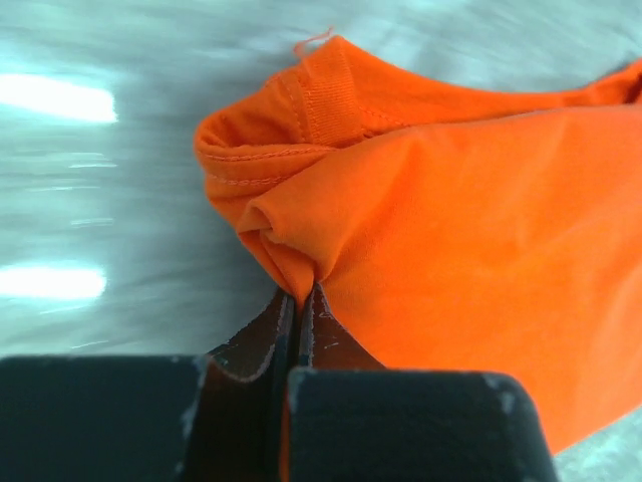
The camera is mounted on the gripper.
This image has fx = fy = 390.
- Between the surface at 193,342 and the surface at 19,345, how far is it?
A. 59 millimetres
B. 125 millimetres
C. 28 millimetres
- A
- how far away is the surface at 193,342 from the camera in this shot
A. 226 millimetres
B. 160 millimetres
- B
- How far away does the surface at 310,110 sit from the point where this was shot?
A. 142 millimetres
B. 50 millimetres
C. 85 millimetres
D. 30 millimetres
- A
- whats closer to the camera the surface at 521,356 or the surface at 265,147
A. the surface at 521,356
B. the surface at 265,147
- B
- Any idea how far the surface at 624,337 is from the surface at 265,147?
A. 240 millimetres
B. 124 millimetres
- A
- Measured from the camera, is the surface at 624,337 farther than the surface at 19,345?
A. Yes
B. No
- A
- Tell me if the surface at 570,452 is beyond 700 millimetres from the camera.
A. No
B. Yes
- A
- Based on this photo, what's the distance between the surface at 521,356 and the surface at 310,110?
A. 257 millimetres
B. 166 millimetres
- B
